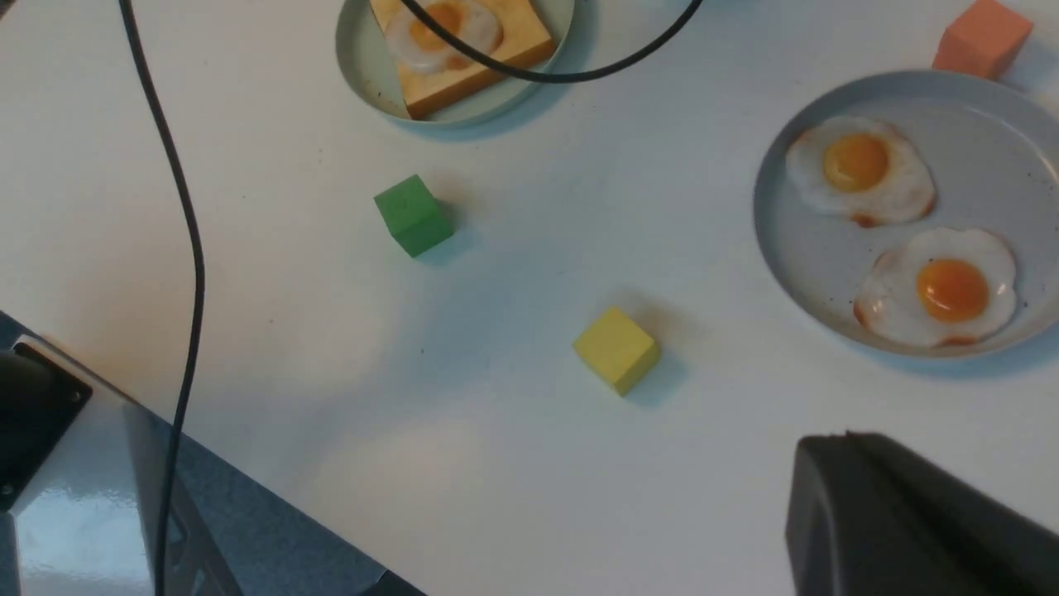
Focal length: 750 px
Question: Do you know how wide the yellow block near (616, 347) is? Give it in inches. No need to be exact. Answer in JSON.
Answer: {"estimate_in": 2}

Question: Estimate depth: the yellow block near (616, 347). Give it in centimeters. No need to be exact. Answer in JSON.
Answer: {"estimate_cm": 43}

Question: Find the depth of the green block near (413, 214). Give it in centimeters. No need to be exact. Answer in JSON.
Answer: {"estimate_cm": 48}

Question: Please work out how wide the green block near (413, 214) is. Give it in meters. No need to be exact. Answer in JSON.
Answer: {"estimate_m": 0.04}

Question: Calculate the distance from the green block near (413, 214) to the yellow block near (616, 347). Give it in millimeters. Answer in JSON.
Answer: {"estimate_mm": 161}

